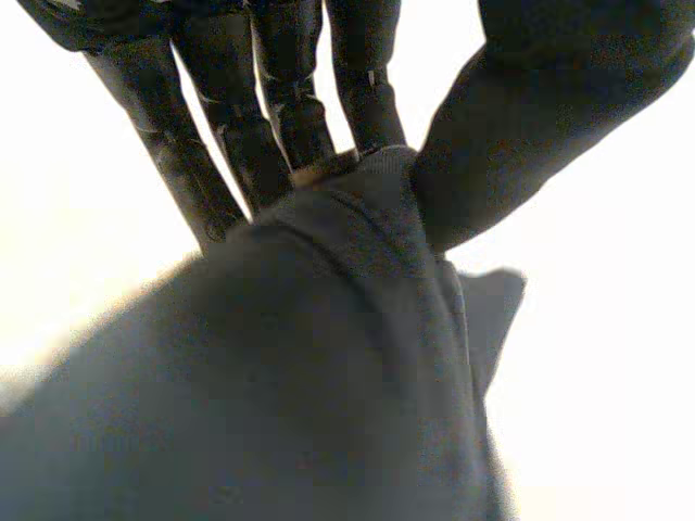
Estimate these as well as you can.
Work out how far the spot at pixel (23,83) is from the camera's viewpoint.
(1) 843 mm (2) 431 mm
(2)
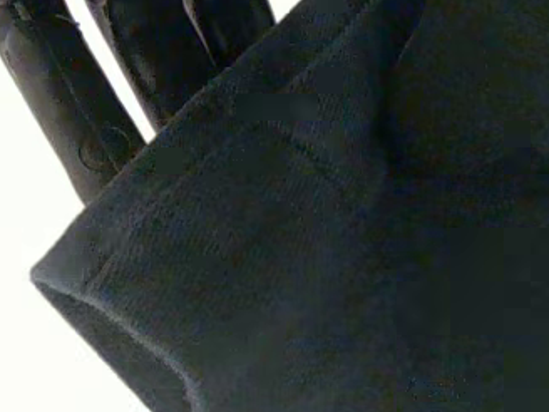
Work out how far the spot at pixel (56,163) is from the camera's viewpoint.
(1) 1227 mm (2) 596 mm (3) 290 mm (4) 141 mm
(2)
